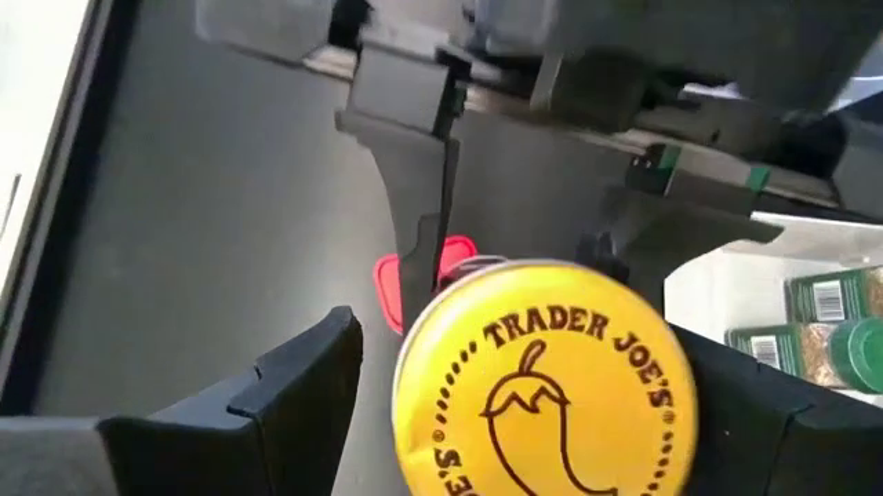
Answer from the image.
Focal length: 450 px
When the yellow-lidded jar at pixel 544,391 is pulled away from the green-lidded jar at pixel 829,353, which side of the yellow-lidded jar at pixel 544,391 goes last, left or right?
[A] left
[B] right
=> B
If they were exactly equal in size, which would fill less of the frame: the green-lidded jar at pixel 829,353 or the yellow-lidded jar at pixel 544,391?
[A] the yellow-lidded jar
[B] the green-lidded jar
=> B
